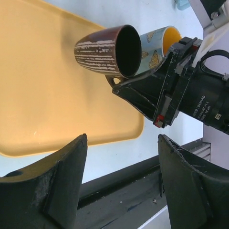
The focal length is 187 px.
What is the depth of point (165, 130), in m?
0.544
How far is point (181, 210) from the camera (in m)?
0.089
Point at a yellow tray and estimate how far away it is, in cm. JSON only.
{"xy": [27, 95], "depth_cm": 26.2}
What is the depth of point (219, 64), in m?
0.765
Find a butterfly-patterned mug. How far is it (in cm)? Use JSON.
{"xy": [158, 40], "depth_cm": 31.1}
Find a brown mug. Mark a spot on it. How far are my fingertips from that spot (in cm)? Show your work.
Where the fingertips would meet: pixel (121, 138), depth ≈ 14.9 cm
Brown mug: pixel (106, 50), depth ≈ 22.9 cm
Forward = object depth - fingertip depth = 22.9 - 14.9 = 8.0 cm
Right of the fingertips ≈ -2.0 cm
Down from the fingertips ≈ -9.9 cm
Total distance = sqrt(forward^2 + right^2 + down^2) = sqrt(8.0^2 + (-2.0)^2 + (-9.9)^2) = 12.9 cm
